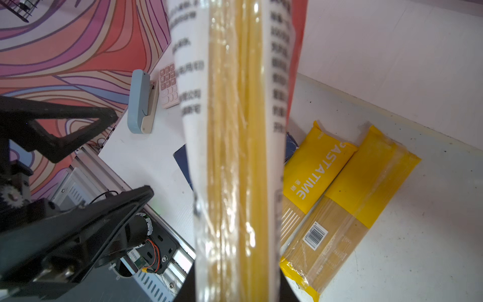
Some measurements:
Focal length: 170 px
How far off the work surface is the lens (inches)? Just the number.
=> 14.4
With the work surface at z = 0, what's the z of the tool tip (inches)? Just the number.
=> 10.5
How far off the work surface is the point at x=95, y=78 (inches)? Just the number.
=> 2.8
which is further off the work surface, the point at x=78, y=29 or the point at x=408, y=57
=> point at x=78, y=29
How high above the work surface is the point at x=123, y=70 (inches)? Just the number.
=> 1.0
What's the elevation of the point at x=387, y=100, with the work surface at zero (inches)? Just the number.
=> 2.5
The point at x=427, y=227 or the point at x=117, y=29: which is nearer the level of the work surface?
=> point at x=427, y=227
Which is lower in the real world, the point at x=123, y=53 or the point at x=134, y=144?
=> point at x=134, y=144
